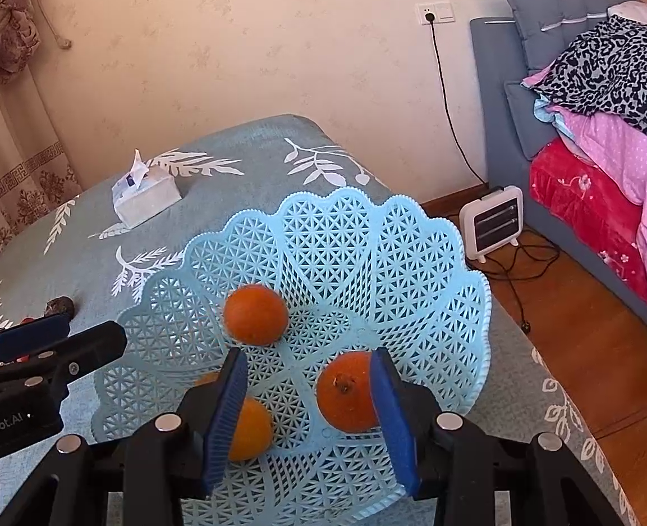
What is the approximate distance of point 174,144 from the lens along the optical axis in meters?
1.125

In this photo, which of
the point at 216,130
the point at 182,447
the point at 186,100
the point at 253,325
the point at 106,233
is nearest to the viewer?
the point at 182,447

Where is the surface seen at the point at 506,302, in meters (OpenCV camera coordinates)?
(0.642, 0.132, 1.078)

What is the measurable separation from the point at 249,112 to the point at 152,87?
0.372 metres

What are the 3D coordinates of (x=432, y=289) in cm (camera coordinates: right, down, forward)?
(5.7, 1.4, 17.5)

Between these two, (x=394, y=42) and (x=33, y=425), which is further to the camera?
(x=394, y=42)

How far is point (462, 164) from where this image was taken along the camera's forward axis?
4.844 feet

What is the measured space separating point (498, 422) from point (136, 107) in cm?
131.4

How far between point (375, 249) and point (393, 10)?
129.4 cm

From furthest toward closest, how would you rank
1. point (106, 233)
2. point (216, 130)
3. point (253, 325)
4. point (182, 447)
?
point (216, 130) → point (106, 233) → point (253, 325) → point (182, 447)

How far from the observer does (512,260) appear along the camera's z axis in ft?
3.982

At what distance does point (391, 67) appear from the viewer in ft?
3.850

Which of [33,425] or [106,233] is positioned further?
[106,233]

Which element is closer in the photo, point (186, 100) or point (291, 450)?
point (291, 450)

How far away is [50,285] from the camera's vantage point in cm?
37.5

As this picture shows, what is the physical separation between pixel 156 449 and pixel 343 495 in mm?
84

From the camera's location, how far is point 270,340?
0.679 ft

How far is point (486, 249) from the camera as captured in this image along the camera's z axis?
4.109 ft

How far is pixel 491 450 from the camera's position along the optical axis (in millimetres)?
63

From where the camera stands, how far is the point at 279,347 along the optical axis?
21.2 centimetres

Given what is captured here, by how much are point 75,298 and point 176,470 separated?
14.90 inches

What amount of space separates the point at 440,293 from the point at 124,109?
49.93 inches

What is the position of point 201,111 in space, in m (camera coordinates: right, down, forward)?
(-0.430, -0.544, 1.093)
